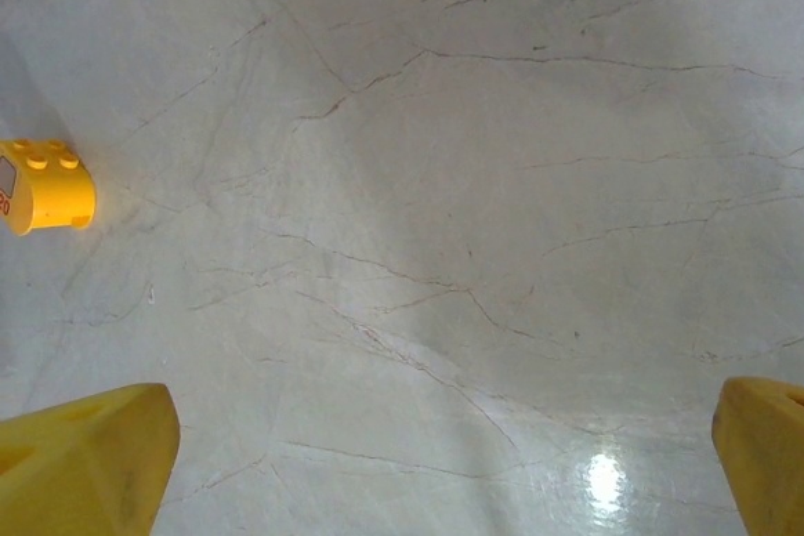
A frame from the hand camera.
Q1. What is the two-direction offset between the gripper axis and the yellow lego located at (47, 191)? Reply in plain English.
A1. The alignment correction needed for the yellow lego located at (47, 191) in the gripper's frame is 21 centimeters left and 5 centimeters down.

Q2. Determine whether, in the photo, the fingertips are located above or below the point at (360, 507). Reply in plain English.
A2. The fingertips appear above the point at (360, 507) in the photo.

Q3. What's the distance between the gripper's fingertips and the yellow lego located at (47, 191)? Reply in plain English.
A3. The straight-line distance between the gripper tips and the yellow lego located at (47, 191) is 28 centimeters.

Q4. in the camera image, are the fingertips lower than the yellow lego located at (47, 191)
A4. Yes.

